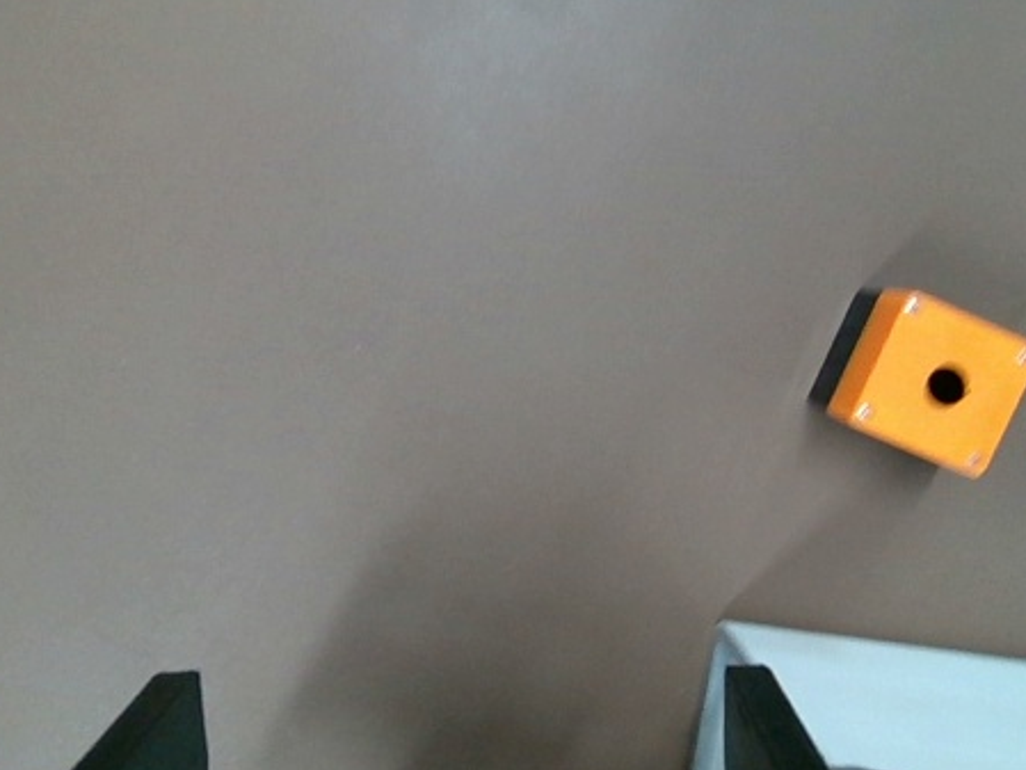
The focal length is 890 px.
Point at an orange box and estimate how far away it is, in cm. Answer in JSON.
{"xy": [931, 380], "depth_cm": 45.6}
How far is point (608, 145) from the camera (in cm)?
48.6
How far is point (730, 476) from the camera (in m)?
0.512
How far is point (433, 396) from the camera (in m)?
0.500
